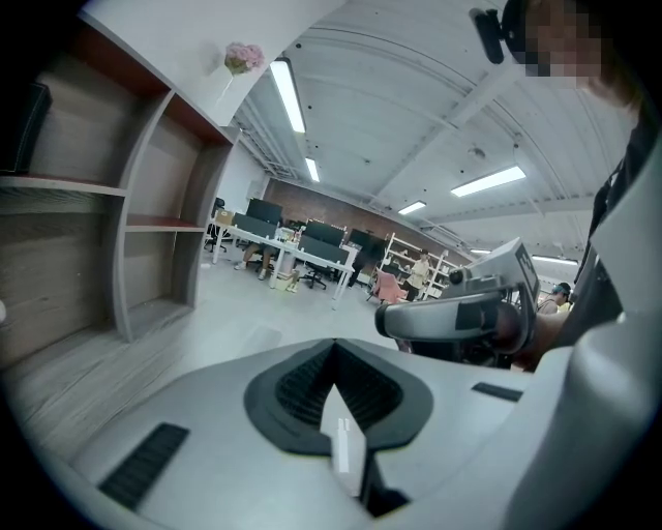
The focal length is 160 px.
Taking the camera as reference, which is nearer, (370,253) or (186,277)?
(186,277)

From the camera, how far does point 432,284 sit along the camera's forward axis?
399.7 cm

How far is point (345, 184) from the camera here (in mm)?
3783

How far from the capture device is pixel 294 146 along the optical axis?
2.660 meters

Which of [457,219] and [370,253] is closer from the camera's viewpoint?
[457,219]

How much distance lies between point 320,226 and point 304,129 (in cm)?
133.1

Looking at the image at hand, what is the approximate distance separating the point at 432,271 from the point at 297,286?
3.740 metres

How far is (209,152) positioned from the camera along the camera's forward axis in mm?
329

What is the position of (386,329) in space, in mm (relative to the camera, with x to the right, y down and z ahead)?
(37, 43, 98)

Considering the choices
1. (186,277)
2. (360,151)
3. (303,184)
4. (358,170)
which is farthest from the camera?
(303,184)

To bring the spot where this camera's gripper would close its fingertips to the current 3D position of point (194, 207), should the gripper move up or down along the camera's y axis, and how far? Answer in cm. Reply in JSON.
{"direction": "up", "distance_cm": 22.6}

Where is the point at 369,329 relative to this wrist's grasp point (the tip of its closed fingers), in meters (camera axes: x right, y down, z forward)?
(0.547, 0.882, 2.031)

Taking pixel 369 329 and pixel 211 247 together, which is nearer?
pixel 369 329

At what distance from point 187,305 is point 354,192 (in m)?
4.172

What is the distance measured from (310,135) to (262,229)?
181.1 cm

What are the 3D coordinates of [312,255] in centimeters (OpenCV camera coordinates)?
(-26.6, -14.6, 221.6)

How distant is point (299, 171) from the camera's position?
3596 mm

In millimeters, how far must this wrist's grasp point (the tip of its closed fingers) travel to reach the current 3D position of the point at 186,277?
552

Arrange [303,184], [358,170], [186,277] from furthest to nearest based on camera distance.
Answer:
[303,184]
[358,170]
[186,277]

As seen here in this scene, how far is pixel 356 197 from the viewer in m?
3.940

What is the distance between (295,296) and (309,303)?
9.89 inches

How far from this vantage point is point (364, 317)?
2.479 metres

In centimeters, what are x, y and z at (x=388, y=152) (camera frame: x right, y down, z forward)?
(89.9, -178.5, 207.9)

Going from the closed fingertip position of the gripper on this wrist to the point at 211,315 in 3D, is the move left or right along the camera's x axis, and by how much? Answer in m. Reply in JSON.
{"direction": "left", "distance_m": 0.399}

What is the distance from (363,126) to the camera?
1700 mm

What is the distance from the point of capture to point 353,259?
2.301 m

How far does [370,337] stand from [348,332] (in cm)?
32.8
